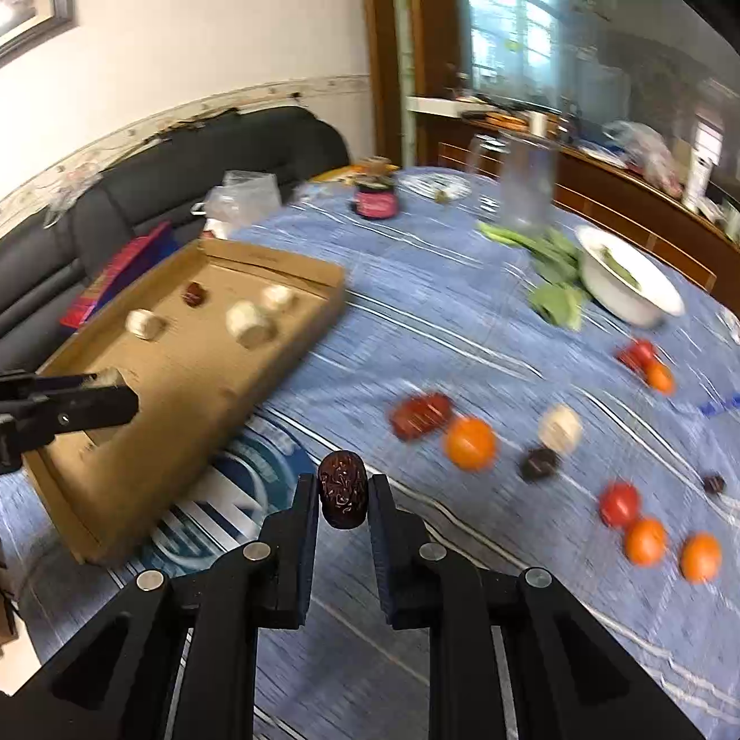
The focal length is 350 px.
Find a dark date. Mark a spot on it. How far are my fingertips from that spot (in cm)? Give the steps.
Where the fingertips would meet: pixel (340, 489), depth ~ 12.9 cm
Dark date: pixel (341, 471), depth ~ 11.7 cm
Forward = object depth - fingertip depth = 11.7 - 12.9 = -1.2 cm
Right of the fingertips ~ 0.0 cm
Down from the fingertips ~ -1.0 cm
Straight-line distance = sqrt(forward**2 + right**2 + down**2) = sqrt((-1.2)**2 + 0.0**2 + (-1.0)**2) = 1.6 cm
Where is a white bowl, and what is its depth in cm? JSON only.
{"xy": [629, 299], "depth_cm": 25.1}
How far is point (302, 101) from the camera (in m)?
1.027
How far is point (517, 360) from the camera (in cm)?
26.3
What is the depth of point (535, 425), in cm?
22.2
